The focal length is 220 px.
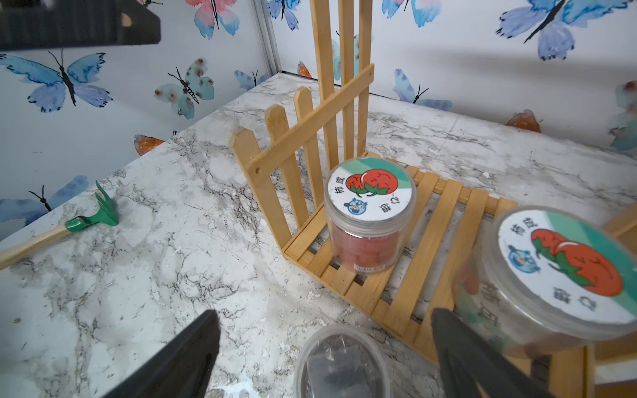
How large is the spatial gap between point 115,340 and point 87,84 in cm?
44.6

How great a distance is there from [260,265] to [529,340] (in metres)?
0.26

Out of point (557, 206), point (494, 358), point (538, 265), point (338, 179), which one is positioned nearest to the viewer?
point (494, 358)

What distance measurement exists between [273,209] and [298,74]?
57.7 centimetres

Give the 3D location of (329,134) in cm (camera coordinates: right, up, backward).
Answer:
(1.1, 7.0, -26.3)

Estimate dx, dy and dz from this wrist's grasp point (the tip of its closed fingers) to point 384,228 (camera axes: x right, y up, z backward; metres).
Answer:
(0.052, 0.027, -0.087)

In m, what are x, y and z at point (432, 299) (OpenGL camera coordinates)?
(0.112, -0.095, -0.223)

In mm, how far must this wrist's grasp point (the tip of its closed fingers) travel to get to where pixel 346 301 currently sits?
165

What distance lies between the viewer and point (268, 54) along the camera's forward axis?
0.69 meters

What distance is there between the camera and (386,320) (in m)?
0.21

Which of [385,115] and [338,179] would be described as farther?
[385,115]

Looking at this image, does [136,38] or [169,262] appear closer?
[136,38]

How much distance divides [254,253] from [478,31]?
49.7 centimetres

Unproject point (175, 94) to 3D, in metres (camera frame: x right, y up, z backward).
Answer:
(-0.353, 0.234, -0.542)

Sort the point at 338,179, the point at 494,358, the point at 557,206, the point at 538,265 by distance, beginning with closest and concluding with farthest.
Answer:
the point at 494,358 < the point at 538,265 < the point at 338,179 < the point at 557,206

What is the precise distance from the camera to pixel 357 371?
0.16 m

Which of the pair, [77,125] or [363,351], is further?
[77,125]

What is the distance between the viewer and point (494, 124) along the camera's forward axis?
0.41 m

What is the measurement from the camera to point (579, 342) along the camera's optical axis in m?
0.14

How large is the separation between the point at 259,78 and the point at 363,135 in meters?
0.50

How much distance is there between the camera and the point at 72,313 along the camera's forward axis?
0.27 meters

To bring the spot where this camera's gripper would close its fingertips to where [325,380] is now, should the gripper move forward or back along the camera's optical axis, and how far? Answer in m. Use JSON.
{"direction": "forward", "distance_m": 0.063}

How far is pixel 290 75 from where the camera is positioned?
2.299 ft

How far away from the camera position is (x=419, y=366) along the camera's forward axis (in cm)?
20.5

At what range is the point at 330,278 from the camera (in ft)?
0.81

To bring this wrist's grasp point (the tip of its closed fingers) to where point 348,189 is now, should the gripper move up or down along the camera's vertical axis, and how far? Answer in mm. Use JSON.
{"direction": "up", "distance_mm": 58}

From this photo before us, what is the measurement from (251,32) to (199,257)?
23.71 inches
